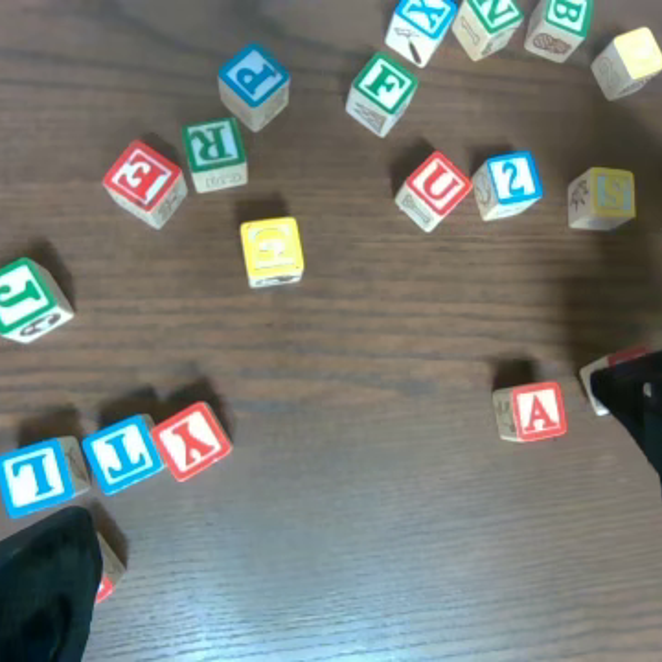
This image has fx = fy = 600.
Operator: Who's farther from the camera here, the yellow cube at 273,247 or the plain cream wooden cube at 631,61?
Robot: the plain cream wooden cube
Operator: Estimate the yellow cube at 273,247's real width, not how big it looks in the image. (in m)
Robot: 0.030 m
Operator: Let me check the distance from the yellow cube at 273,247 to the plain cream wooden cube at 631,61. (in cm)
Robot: 26.2 cm
